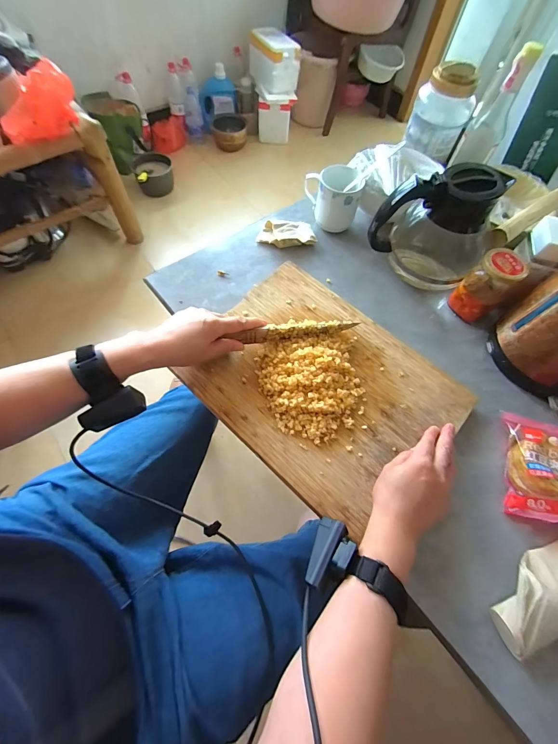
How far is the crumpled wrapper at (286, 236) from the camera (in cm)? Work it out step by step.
Endpoints: (257, 236), (316, 239)
True span ≈ 11.2 cm
Apparent span = √((316 − 257)² + (239 − 236)²) = 59 px
Focal length ≈ 320 px
Depth = focal length × true span ÷ apparent span = 320 × 11.2 ÷ 59 = 60.7 cm
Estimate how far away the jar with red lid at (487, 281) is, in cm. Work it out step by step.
Endpoints: (517, 254), (456, 315)
True span ≈ 13.9 cm
Apparent span = √((517 − 456)² + (315 − 254)²) = 86 px
Depth = focal length × true span ÷ apparent span = 320 × 13.9 ÷ 86 = 51.7 cm
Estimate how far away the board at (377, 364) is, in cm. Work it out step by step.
Endpoints: (175, 369), (361, 535)
True span ≈ 35.4 cm
Apparent span = √((361 − 175)² + (535 − 369)²) = 249 px
Depth = focal length × true span ÷ apparent span = 320 × 35.4 ÷ 249 = 45.5 cm
